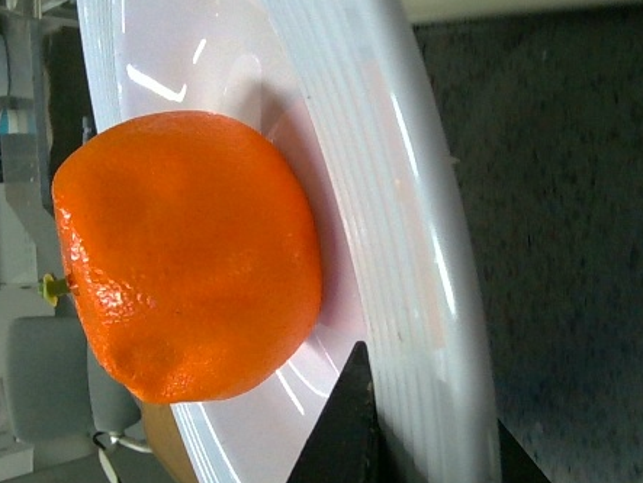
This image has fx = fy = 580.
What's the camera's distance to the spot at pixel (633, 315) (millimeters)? 163 millimeters
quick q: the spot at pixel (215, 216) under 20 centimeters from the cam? Yes
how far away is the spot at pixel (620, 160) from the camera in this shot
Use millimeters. 160 millimeters
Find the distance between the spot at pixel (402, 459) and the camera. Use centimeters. 7.4 centimeters
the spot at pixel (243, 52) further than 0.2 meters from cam No
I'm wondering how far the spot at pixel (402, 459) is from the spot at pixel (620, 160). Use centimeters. 12.5 centimeters
